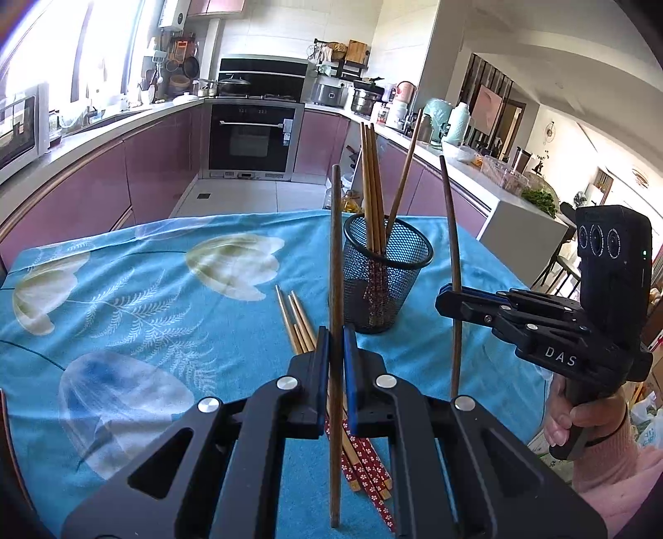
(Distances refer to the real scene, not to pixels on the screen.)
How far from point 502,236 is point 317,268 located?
67.7cm

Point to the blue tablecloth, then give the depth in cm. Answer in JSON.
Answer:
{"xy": [145, 290], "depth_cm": 23.1}

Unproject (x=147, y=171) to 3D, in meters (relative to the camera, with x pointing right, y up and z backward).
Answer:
(-0.944, 0.488, -0.967)

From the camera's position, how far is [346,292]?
0.814 ft

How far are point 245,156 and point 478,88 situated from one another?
10.662 ft

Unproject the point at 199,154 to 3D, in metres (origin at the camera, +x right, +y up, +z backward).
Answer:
(-1.224, 1.031, -1.921)

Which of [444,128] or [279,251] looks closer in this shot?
[279,251]

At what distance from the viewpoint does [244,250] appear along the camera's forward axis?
1.059 ft

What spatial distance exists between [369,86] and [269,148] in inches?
41.31

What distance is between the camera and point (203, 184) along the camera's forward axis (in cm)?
203.4

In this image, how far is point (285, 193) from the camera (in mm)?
2177

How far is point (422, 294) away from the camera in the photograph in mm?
330

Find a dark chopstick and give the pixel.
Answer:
(336, 257)

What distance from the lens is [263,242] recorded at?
1.130 feet

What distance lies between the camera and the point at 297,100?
215.5cm

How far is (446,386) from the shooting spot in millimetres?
224

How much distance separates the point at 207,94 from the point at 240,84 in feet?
1.139

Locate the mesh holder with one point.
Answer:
[388,274]

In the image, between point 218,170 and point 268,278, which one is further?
point 218,170

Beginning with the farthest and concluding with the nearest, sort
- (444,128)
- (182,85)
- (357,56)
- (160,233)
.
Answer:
(357,56)
(182,85)
(444,128)
(160,233)
